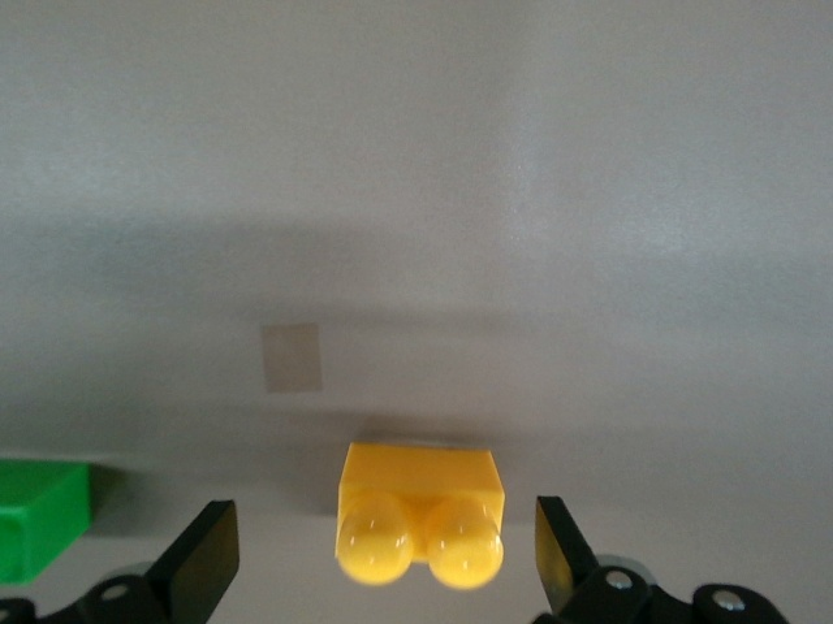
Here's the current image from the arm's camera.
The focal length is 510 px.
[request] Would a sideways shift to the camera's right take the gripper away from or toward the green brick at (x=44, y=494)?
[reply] Away from
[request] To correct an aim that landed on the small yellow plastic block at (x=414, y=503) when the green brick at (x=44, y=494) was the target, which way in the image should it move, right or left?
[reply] Left
